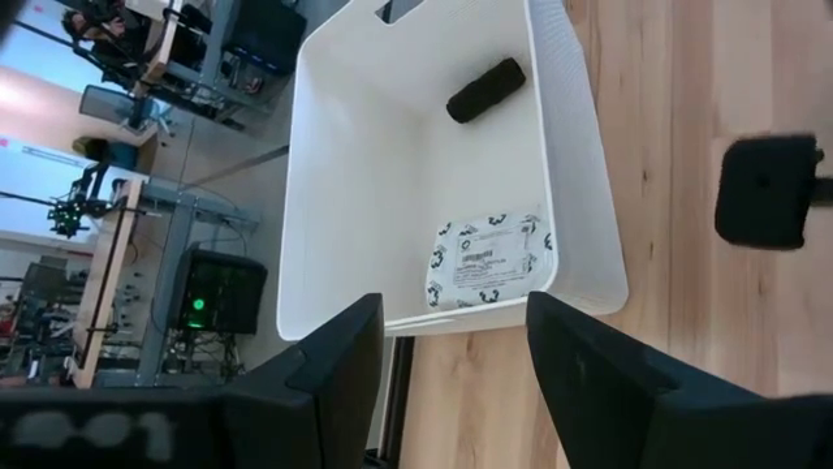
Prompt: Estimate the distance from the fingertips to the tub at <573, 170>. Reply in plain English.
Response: The fingertips are 0.247 meters from the tub at <573, 170>.

